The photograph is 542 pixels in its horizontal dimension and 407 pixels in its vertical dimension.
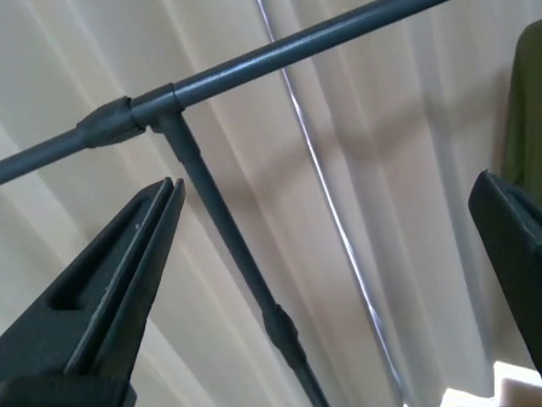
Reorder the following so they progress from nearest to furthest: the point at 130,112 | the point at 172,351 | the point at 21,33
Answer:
the point at 130,112
the point at 21,33
the point at 172,351

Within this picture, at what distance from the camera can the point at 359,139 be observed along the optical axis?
59.2 cm

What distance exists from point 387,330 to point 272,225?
0.353 m

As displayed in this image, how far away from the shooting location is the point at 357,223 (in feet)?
2.180

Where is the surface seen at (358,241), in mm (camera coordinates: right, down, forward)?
(153, 66, 681)

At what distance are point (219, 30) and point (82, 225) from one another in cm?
35.6

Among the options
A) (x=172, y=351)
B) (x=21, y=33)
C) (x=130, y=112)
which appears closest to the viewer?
(x=130, y=112)

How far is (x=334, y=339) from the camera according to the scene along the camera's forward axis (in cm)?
80.0

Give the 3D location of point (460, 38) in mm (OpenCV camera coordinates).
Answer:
(267, -233, 540)

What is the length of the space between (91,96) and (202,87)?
302 millimetres

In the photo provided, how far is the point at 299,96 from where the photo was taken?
55.1 centimetres

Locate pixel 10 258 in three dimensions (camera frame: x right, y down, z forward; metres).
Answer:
(-0.405, 0.086, 0.636)

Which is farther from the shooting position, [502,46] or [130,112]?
[502,46]

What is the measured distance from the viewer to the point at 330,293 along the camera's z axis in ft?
2.413

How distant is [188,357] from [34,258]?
0.335m

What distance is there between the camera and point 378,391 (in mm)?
904

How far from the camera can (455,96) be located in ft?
1.914

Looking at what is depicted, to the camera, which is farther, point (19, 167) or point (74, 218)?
point (74, 218)

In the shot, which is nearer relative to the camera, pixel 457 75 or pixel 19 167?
pixel 19 167

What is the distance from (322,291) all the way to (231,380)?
28.7cm

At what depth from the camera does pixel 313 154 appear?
594mm

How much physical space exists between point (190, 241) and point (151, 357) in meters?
0.287

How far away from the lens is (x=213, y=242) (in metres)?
0.651
